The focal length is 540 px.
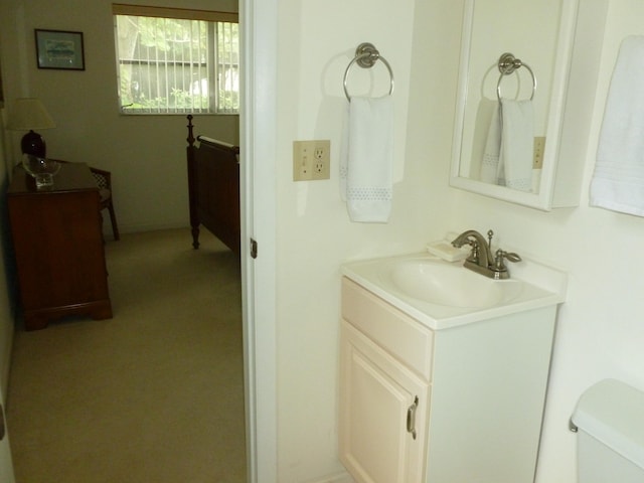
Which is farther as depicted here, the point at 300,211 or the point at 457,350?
the point at 300,211

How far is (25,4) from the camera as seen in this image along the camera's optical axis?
4.15 meters

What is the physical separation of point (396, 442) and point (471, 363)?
321mm

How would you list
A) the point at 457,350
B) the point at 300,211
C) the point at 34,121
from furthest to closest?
1. the point at 34,121
2. the point at 300,211
3. the point at 457,350

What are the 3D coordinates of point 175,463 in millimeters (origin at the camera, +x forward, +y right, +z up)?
(2021, -553, -838)

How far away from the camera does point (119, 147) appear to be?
475 cm

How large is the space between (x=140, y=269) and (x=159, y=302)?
691 mm

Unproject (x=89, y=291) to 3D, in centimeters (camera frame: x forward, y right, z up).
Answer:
(312, -136, -29)

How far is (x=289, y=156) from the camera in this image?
157 centimetres

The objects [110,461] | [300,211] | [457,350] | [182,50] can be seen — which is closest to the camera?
[457,350]

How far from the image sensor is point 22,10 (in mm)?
4141

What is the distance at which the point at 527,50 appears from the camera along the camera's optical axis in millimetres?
1479

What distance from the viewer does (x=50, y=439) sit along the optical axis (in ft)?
6.99

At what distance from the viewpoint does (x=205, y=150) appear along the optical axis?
13.4ft

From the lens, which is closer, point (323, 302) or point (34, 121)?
point (323, 302)

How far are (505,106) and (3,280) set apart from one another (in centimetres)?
262

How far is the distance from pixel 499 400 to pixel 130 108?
426 cm

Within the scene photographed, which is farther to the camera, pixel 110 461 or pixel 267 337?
pixel 110 461

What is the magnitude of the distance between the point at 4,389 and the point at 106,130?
2834 mm

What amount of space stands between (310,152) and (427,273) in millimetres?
563

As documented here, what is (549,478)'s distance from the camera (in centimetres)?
164

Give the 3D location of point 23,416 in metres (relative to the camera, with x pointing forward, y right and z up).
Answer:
(2.27, -1.26, -0.74)

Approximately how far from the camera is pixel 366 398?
165cm
